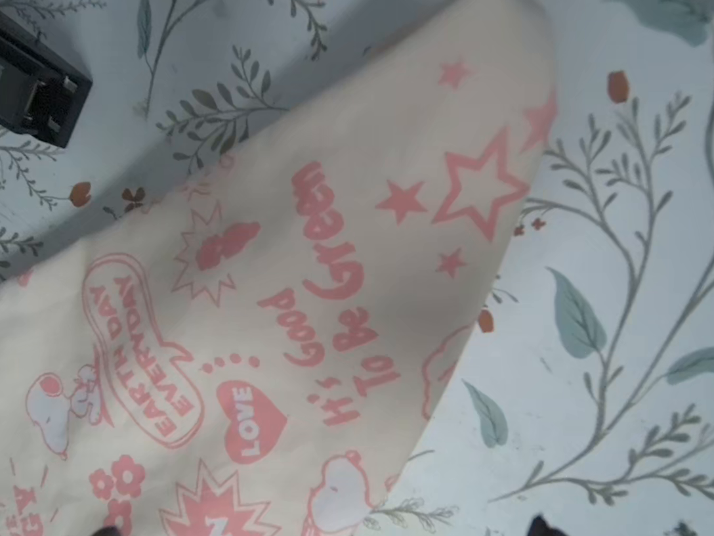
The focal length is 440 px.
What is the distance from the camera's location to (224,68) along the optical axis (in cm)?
18.2

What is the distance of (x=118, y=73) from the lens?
0.189 m

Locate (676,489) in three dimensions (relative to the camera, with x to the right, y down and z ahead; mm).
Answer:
(116, 76, 161)

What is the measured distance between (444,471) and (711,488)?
94 mm

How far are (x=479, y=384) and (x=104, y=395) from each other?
0.151m

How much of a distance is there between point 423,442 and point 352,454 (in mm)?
35

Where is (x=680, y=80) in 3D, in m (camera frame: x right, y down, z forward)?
(0.108, -0.058, 0.158)

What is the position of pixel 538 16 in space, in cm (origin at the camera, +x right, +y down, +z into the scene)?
(6.1, -7.9, 15.9)

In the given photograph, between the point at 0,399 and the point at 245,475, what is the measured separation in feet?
0.416

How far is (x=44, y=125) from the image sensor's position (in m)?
0.180

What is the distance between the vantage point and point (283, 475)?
15.7cm

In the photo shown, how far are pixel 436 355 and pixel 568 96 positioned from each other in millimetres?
97

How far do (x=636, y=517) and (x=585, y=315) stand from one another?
74 mm

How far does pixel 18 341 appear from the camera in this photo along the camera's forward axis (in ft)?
0.620

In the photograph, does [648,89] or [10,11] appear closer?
[648,89]

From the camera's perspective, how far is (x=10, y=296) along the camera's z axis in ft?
0.614

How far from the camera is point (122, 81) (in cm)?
18.8

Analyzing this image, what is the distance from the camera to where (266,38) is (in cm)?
17.9

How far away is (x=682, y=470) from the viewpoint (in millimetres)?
160

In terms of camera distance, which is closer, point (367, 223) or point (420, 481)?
point (367, 223)
